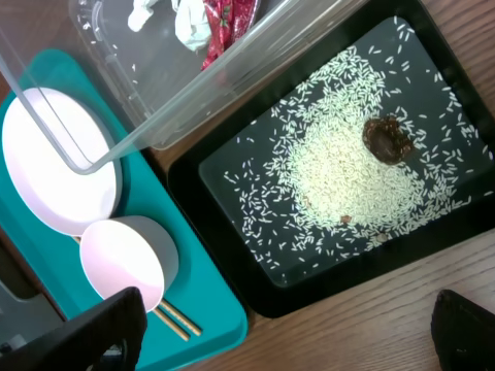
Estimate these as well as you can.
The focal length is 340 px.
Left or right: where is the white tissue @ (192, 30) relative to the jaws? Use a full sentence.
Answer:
The lateral correction needed for the white tissue @ (192, 30) is to the left.
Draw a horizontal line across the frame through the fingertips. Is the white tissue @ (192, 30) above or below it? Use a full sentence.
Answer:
In the frame, the white tissue @ (192, 30) is above the fingertips.
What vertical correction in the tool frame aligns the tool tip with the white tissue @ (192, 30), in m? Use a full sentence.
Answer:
For the arm to point straight at the white tissue @ (192, 30), its up/down shift in the gripper's own frame is 0.073 metres up.
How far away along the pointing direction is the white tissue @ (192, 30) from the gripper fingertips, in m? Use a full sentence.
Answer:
Along where the gripper points, the separation between its tips and the white tissue @ (192, 30) is 0.244 metres.
